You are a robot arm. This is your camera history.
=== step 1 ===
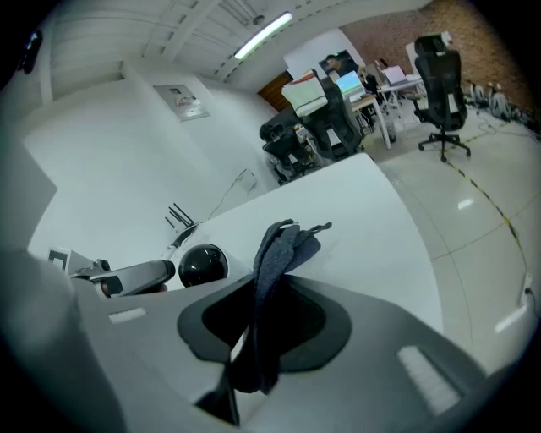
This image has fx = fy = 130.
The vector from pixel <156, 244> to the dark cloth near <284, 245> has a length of 107.4 cm.
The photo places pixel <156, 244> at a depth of 75.2 cm.
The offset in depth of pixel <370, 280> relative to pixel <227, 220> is -40.7 cm.
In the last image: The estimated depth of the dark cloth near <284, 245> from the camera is 9.8 cm.
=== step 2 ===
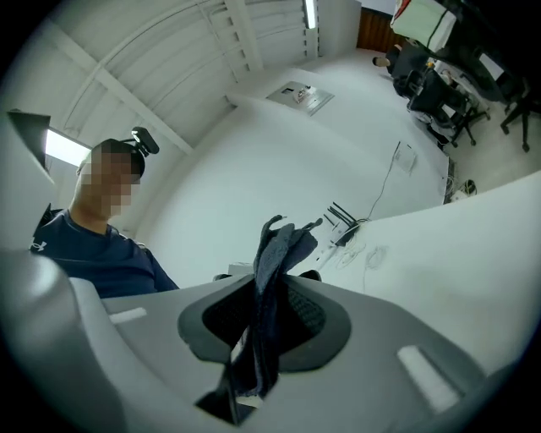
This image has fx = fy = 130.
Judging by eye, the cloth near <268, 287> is 8.5 cm from the camera.
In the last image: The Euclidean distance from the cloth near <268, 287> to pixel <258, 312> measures 2.1 cm.
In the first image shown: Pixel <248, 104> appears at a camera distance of 244.8 cm.
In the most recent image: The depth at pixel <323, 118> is 92.7 cm.
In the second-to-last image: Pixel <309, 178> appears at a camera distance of 34.3 cm.
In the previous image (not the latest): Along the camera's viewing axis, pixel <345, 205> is 19.4 cm out.
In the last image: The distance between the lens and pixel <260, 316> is 7.9 cm.
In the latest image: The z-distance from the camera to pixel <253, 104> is 123.5 cm.
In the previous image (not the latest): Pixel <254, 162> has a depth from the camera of 167.3 cm.
